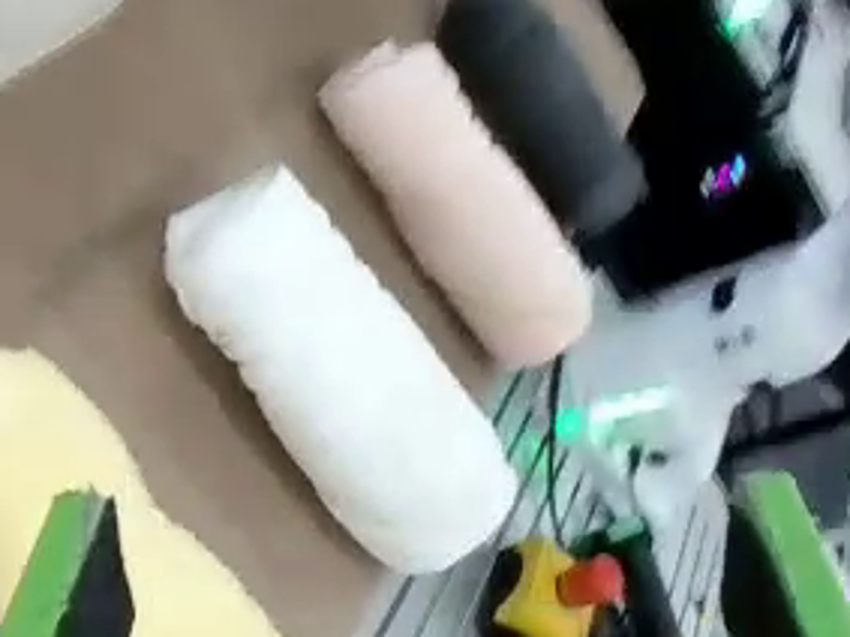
Looking at the picture, what's the actual width of the cream-pink towel at [467, 214]?
I'd say 8.1 cm.
Which object, the cream-pink towel at [467, 214] or the white towel at [394, 446], has more distance to the camera?
It would be the cream-pink towel.
The cream-pink towel at [467, 214] — how long is it?
About 21.4 cm, I think.
